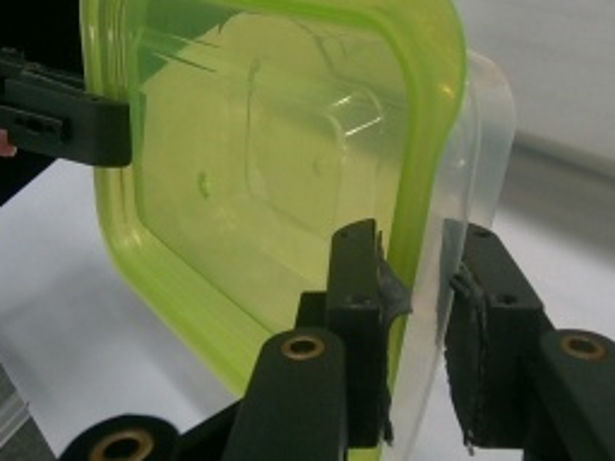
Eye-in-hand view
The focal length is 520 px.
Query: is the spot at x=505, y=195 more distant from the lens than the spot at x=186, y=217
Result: Yes
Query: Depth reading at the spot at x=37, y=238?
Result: Looking through the camera, the spot at x=37, y=238 is about 16.6 in away.
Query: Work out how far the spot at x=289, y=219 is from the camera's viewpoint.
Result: The distance between the lens and the spot at x=289, y=219 is 7.0 in.
